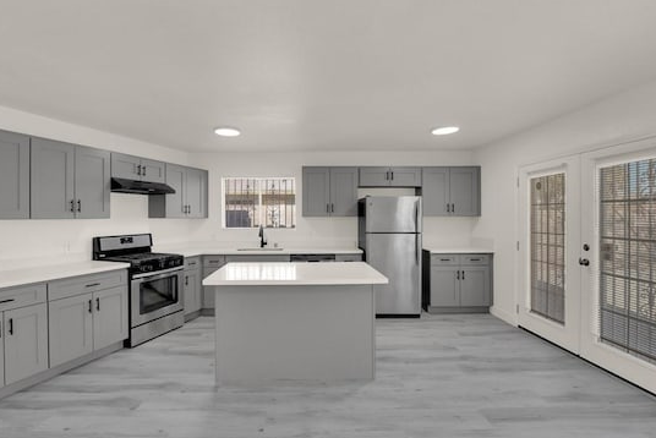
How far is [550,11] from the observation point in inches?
69.5

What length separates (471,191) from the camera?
5.40m

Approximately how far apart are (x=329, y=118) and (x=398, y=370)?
2562 millimetres

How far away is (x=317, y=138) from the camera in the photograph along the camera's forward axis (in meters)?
4.53

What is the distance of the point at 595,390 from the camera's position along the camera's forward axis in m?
2.87

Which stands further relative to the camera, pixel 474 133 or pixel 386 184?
pixel 386 184

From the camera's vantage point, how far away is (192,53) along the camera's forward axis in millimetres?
2058

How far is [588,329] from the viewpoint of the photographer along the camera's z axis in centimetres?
342

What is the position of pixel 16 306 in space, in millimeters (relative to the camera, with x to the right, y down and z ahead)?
(-2455, 689, 2490)

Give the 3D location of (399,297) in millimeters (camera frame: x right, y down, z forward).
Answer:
(990, 1109, 4816)

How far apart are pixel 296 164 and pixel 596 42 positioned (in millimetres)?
3998

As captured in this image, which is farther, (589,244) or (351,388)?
(589,244)

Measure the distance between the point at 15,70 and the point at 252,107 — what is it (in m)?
1.74

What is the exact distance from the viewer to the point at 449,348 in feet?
12.1

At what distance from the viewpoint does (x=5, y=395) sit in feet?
8.10

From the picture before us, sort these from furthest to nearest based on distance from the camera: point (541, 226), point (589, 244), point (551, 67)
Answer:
1. point (541, 226)
2. point (589, 244)
3. point (551, 67)

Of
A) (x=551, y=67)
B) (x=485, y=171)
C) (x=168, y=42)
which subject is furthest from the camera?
(x=485, y=171)

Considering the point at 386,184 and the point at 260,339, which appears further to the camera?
the point at 386,184

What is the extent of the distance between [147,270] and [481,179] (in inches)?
192

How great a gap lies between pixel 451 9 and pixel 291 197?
4.11 metres

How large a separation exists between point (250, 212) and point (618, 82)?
464 cm

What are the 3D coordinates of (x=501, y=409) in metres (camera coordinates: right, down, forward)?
(1.25, 1.38, 2.54)

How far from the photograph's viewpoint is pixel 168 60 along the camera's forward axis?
215cm
